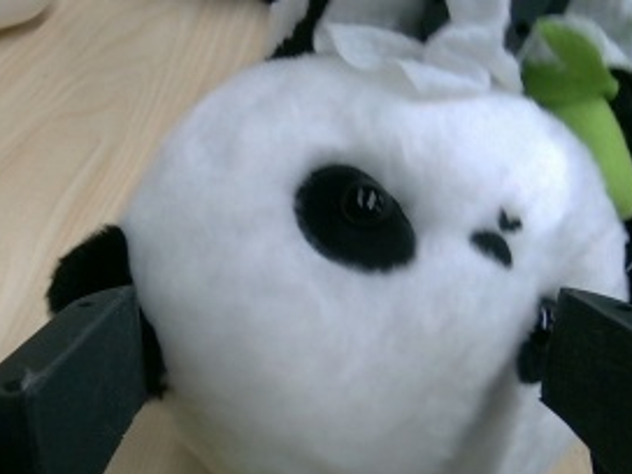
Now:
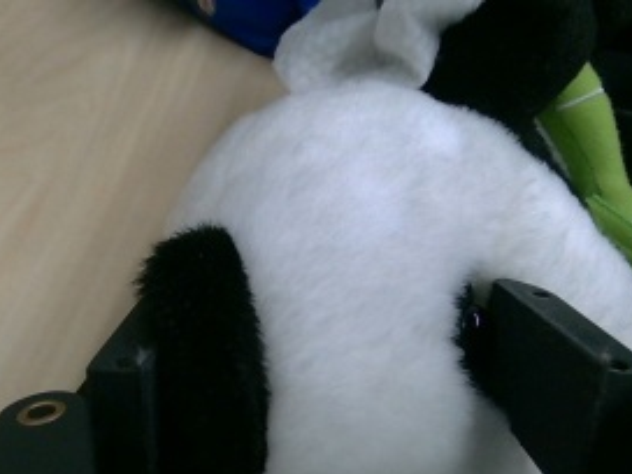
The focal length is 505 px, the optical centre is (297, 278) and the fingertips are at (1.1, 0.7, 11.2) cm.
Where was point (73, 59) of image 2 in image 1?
[132, 30]
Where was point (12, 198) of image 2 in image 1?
[83, 157]
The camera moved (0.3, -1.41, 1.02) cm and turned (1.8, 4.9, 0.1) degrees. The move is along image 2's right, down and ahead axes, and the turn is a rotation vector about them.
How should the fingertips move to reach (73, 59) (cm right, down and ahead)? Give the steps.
In image 1: (132, 30)
Lens distortion: small
With the camera's turn undone = (132, 30) rotated by (-1.8, -4.9, -0.1) degrees = (85, 42)
Shift in y = 42 - 59 = -17 px
Pixels from centre = 42 - 278 = -236 px
Depth = (focal length * move down - pixels from centre * move ahead) / shift = (505 * (-1.41) - (-236) * 1.02) / (-17) = (-712.05 - (-240.72)) / (-17) = -471.33 / (-17) = 27.7 cm
Right of the camera = (x - centre x) * depth / focal length = (73 - 297) * 27.7 / 505 = -12.3 cm
Down from the camera = (y - centre y) * depth / focal length = (59 - 278) * 27.7 / 505 = -12.0 cm
From the fingertips = (right, down, depth) - fingertips = (-12.3, -12.0, 27.7) - (1.1, 0.7, 11.2) = (-13.4, -12.7, 16.5) cm
Is that point where the fingertips would close? no
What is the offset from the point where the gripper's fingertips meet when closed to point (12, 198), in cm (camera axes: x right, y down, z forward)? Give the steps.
In image 1: (83, 157)
Lens distortion: small
With the camera's turn undone = (83, 157) rotated by (-1.8, -4.9, -0.1) degrees = (32, 169)
Shift in y = 169 - 198 = -29 px
Pixels from centre = 169 - 278 = -109 px
Depth = (focal length * move down - pixels from centre * move ahead) / shift = (505 * (-1.41) - (-109) * 1.02) / (-29) = (-712.05 - (-111.18)) / (-29) = -600.87 / (-29) = 20.7 cm
Right of the camera = (x - centre x) * depth / focal length = (12 - 297) * 20.7 / 505 = -11.7 cm
Down from the camera = (y - centre y) * depth / focal length = (198 - 278) * 20.7 / 505 = -3.3 cm
From the fingertips = (right, down, depth) - fingertips = (-11.7, -3.3, 20.7) - (1.1, 0.7, 11.2) = (-12.8, -4.0, 9.5) cm
Is that point where the fingertips would close? no
